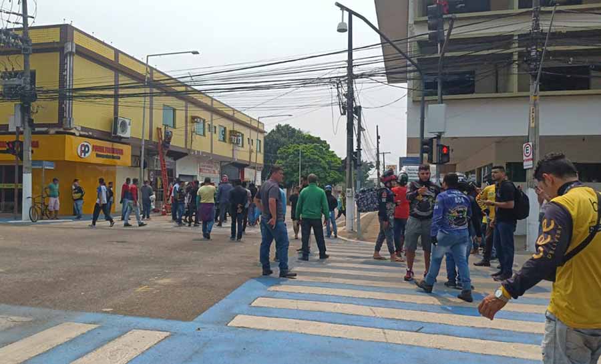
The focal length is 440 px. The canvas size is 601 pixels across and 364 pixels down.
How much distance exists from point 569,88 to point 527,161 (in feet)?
27.2

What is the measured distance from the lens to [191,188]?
58.1 feet

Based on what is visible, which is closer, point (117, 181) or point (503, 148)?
point (503, 148)

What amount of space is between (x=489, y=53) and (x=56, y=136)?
61.2 feet

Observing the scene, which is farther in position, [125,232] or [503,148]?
[503,148]

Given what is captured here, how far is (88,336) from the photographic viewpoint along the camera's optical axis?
447cm

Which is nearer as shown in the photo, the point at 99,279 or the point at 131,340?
the point at 131,340

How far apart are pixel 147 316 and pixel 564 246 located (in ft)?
14.5

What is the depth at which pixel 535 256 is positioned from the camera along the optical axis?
8.05 ft

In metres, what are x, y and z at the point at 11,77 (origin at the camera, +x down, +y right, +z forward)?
(-4.93, -13.70, 20.88)

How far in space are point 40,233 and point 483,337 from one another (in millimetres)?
12766

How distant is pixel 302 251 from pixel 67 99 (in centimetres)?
1583

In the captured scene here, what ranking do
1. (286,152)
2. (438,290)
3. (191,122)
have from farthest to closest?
1. (286,152)
2. (191,122)
3. (438,290)

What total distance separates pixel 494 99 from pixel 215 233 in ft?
37.0

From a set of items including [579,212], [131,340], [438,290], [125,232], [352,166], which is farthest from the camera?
[352,166]

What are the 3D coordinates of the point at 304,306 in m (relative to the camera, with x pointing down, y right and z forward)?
(1.59, 0.06, 5.66)

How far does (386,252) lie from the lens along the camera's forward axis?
11477 mm

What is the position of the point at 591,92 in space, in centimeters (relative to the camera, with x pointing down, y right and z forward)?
(-316, 1030, 1559)

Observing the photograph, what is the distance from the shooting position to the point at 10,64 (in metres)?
21.8

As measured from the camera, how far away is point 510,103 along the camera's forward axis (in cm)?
1639

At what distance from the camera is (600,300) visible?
2352 millimetres

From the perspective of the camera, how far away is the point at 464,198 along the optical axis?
20.1ft

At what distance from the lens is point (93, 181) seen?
22906mm
